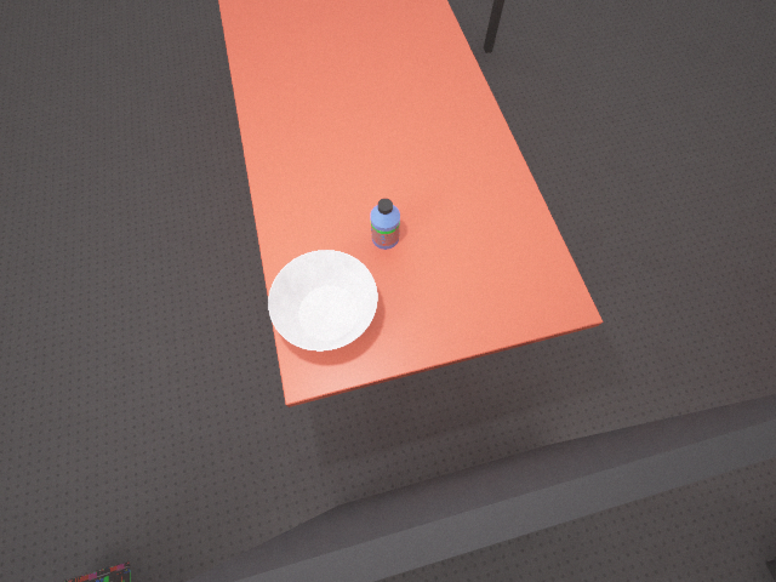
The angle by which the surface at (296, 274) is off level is 62 degrees.
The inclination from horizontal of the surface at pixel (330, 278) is 60 degrees.
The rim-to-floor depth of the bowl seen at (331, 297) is 3 in.
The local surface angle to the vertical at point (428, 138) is 90 degrees.
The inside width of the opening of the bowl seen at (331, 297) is 8 in.
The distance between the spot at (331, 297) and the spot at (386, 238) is 7 in.
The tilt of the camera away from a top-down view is 23 degrees.
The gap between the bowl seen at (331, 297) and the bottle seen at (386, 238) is 3 in.
